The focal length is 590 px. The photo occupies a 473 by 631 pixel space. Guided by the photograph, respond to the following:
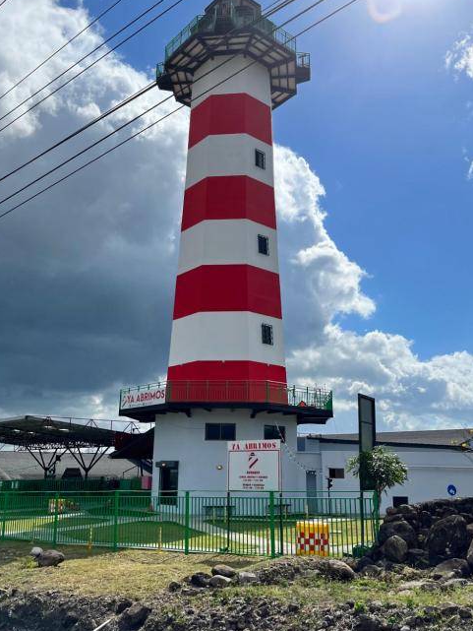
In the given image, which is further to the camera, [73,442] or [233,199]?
[73,442]

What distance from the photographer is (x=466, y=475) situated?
2913 cm

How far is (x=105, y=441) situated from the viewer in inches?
1685

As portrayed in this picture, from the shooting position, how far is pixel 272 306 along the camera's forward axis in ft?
102

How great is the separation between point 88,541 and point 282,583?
9558 millimetres

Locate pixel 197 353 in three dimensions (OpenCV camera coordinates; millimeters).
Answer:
(-1978, 1926, 29371)

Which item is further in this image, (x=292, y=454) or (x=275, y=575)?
(x=292, y=454)

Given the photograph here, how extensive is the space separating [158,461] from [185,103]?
2293cm

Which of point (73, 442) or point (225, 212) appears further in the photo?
point (73, 442)

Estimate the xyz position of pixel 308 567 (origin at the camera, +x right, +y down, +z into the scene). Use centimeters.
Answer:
(156, 546, 1259)

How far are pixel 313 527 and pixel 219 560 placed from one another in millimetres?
2717

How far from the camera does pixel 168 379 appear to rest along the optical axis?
3054 centimetres

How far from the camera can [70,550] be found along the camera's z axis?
1860cm

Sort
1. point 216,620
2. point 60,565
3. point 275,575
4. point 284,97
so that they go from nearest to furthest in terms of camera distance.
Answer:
point 216,620, point 275,575, point 60,565, point 284,97

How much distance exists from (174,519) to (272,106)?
1098 inches

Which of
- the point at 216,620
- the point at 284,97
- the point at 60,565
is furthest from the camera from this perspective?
the point at 284,97

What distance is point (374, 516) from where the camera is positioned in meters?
16.1

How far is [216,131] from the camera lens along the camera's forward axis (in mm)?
32665

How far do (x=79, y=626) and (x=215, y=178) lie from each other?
2453cm

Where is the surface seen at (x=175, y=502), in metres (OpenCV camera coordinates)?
(-2.36, 7.22, 22.41)

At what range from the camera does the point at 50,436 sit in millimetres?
42155

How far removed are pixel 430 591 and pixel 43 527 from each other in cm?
1481

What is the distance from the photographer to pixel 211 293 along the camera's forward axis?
29818mm
